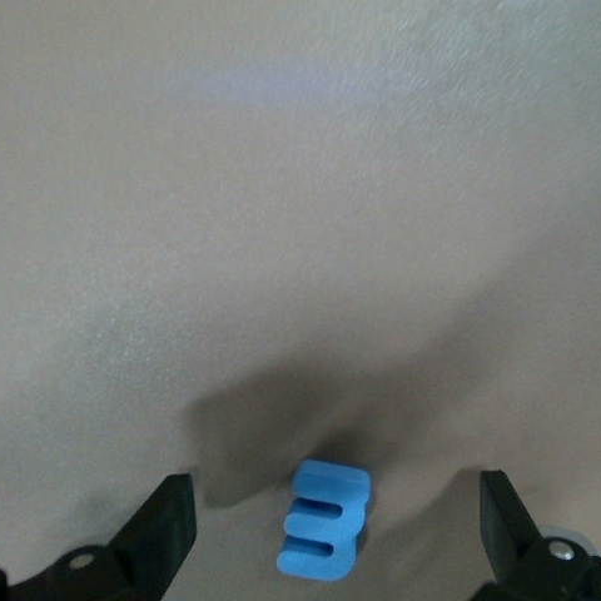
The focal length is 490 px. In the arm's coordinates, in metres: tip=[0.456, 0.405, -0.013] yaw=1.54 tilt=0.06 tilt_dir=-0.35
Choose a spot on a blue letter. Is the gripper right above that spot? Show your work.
Blue letter: at (327, 520)
Spot straight below the gripper: (337, 478)
Gap right in the picture ≈ -0.002 m
Gap up in the picture ≈ -0.005 m
Picture right, in the arm's axes = (cos(yaw), sin(yaw)) = (cos(1.54), sin(1.54)) = (0.031, 1.000)
Picture up, in the arm's axes = (-sin(yaw), cos(yaw)) = (-1.000, 0.031)
Move = gap right * picture right + gap up * picture up = -0.002 * (0.031, 1.000) + (-0.005) * (-1.000, 0.031) = (0.005, -0.002) m
New position = tip + move = (0.456, 0.405) + (0.005, -0.002) = (0.461, 0.403) m
Distance to move = sqrt(0.005^2 + (-0.002)^2) = 0.005 m
Lined up (within 0.02 m)? 0.005 < 0.02, so yes
